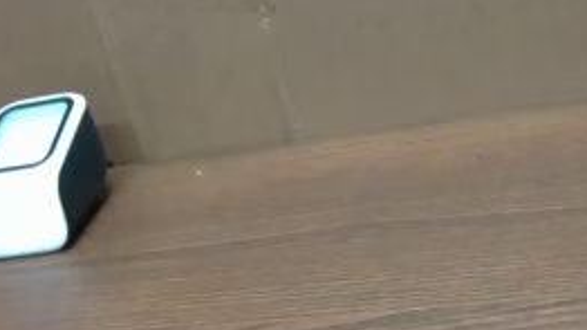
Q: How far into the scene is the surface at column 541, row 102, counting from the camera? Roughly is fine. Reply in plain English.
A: From where the picture was taken, the surface at column 541, row 102 is about 598 millimeters away.
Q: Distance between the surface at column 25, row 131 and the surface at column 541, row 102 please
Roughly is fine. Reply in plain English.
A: The Euclidean distance from the surface at column 25, row 131 to the surface at column 541, row 102 measures 427 millimeters.
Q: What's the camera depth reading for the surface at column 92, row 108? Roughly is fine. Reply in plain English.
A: The camera's distance to the surface at column 92, row 108 comes out to 693 millimeters.
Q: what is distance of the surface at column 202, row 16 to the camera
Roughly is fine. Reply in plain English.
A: The surface at column 202, row 16 lies at roughly 628 millimeters from the camera.
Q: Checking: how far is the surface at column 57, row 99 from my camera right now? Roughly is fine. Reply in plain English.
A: Seen from the camera, the surface at column 57, row 99 lies at a depth of 632 millimeters.
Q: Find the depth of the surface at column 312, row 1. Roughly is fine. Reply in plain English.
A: The estimated depth of the surface at column 312, row 1 from the camera is 602 millimeters.
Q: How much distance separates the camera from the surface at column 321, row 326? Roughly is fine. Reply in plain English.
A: From the lens, the surface at column 321, row 326 is about 413 millimeters away.
